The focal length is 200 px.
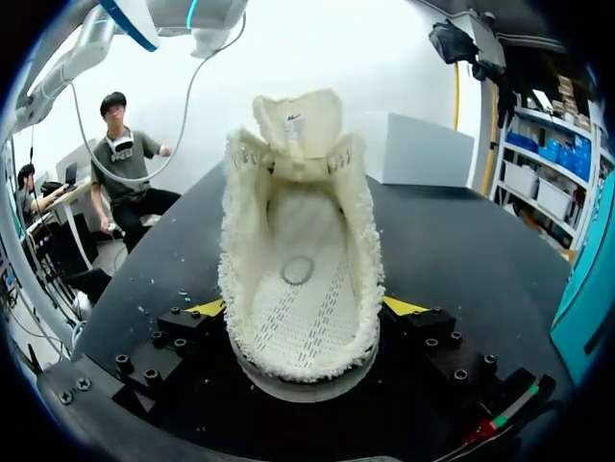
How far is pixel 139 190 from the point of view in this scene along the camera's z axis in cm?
92.1

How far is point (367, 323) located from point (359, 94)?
1683mm

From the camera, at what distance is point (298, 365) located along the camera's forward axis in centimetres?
7.7

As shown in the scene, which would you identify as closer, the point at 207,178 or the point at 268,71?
the point at 207,178

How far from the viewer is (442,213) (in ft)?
0.864

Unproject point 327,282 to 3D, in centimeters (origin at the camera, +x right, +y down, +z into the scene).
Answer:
(1.2, 3.5, 12.9)

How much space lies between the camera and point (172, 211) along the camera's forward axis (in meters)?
0.260

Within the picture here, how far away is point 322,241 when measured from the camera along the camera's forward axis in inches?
6.50

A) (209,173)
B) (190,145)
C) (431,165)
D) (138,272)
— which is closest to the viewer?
(138,272)

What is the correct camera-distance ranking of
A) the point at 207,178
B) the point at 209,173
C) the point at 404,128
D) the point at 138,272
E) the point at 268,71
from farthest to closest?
the point at 268,71 → the point at 209,173 → the point at 207,178 → the point at 404,128 → the point at 138,272

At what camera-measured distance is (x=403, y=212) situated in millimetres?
260

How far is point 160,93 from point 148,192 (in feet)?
2.718

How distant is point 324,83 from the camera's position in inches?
48.62

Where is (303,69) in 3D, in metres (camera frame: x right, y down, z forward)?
(-0.039, -1.159, 1.161)

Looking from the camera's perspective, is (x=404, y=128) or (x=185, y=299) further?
(x=404, y=128)

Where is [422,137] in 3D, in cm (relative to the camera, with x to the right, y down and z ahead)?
(23.1, -18.4, 33.6)

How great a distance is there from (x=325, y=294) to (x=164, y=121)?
1.769 m

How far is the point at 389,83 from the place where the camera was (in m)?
1.261

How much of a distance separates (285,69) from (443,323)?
1.622 m

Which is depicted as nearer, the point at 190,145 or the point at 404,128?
the point at 404,128

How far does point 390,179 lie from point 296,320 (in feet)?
1.152

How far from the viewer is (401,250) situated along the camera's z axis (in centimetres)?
18.2

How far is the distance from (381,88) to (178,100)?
161.0cm
